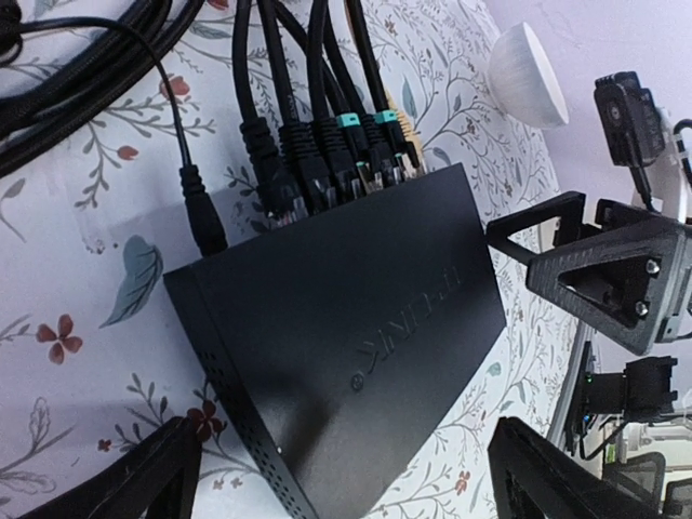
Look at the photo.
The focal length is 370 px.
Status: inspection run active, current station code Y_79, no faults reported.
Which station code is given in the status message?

Station code Y_79.

Would you say the round black power plug at (202, 212) sits under 5cm away from the camera? Write 1 for yes and 0 for no.

0

Are the camera and the point at (390, 117) less than 30cm apart? Write 1 for yes and 0 for no.

1

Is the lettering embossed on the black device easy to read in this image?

No, the lettering is faint and has low contrast against the dark casing.

Distance from the point at (359, 320) to the round black power plug at (202, 212) in centimetres?

Approx. 5.9cm.

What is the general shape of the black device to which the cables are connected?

It is a flat, rectangular box.

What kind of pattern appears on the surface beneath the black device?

The surface is pale with a floral pattern of leaves, stems and small reddish flowers.

